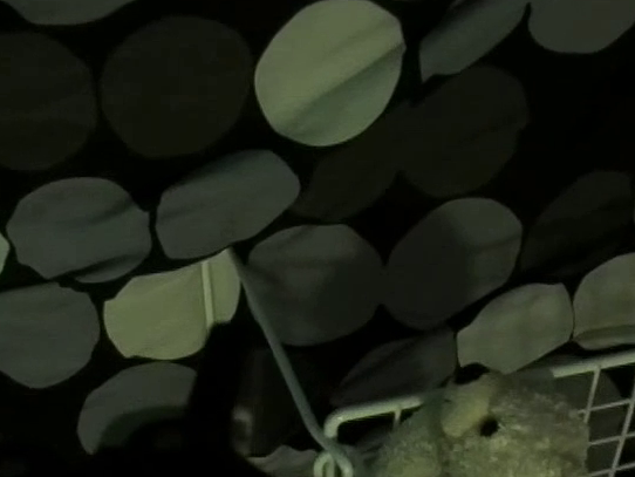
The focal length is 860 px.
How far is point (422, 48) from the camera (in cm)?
46.1
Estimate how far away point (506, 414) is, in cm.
35.8
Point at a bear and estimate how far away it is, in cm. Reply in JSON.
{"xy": [486, 471], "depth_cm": 35.5}
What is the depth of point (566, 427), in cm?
35.8
